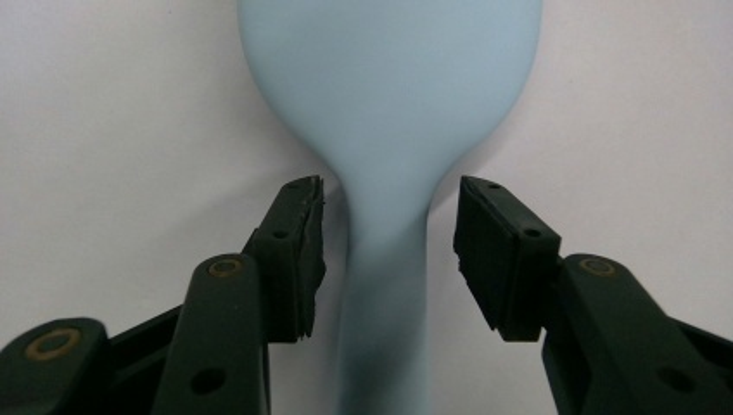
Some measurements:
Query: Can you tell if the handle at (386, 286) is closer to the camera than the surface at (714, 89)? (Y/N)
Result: Y
